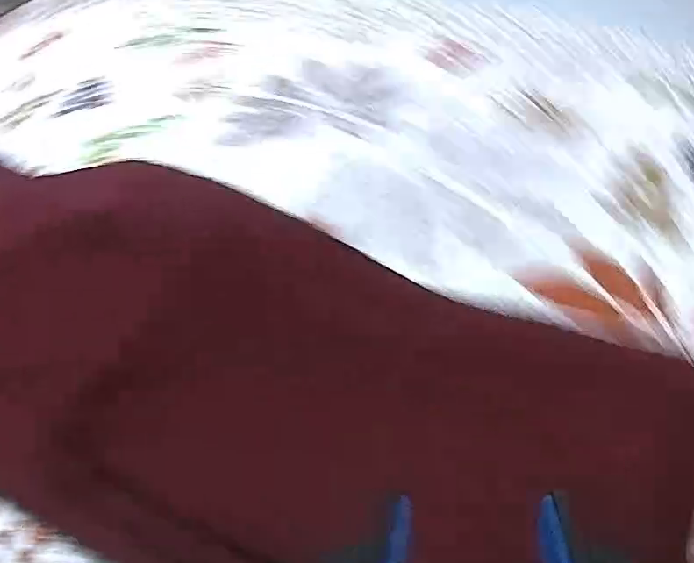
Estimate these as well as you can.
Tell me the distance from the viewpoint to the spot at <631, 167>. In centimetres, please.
35.8 centimeters.
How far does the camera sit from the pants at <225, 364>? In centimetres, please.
24.4 centimeters.
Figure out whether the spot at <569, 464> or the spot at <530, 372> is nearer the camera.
The spot at <569, 464>.
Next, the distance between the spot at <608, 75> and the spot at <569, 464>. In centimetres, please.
44.7 centimeters.
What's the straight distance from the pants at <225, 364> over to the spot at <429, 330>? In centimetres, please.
9.7 centimeters.
